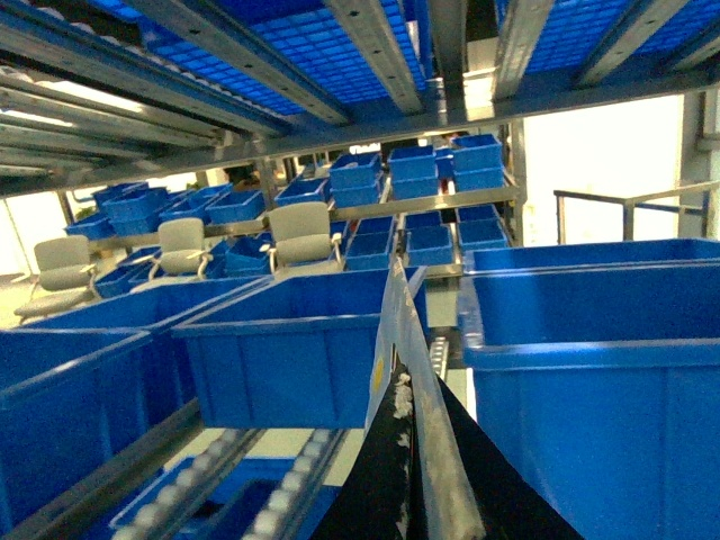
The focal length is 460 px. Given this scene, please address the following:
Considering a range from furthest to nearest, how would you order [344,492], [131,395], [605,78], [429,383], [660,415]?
[605,78] → [131,395] → [660,415] → [429,383] → [344,492]

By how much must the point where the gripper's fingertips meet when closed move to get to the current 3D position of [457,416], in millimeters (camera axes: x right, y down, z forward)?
(6, 2, -22)

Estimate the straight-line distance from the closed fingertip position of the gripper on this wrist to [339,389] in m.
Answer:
0.556

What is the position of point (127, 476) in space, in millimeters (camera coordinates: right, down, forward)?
(-317, 259, 584)

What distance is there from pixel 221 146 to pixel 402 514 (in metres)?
0.995

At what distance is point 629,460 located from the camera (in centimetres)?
33.4

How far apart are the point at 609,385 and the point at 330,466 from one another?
41.3cm

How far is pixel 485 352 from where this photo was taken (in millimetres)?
332

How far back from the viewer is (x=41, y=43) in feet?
1.341

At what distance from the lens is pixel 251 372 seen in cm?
65.7

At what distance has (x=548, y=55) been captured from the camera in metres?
0.724

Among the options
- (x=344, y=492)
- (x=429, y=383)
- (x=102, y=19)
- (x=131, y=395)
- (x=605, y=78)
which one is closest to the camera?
(x=344, y=492)

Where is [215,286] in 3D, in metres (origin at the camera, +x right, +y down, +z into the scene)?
(-0.382, 0.019, 1.109)

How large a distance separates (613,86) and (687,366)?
66.1 cm

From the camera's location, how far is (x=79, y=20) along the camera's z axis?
0.434 meters

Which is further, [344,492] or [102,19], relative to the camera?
[102,19]

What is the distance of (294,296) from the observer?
1.052 meters

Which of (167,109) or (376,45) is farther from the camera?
(167,109)

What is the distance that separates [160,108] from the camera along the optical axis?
0.724 m

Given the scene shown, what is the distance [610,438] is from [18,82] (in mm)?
731

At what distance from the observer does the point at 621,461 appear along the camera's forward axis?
0.335 m

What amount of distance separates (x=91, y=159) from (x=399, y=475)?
115.8 centimetres

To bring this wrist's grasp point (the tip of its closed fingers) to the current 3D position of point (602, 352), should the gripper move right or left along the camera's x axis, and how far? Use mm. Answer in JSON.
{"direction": "right", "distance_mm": 154}

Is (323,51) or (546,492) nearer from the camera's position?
(546,492)

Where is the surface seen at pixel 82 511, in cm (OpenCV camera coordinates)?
(-33.3, 27.0, 51.7)

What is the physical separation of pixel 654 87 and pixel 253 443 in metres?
0.908

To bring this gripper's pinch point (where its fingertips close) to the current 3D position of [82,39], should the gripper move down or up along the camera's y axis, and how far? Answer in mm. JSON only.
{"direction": "up", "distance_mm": 259}
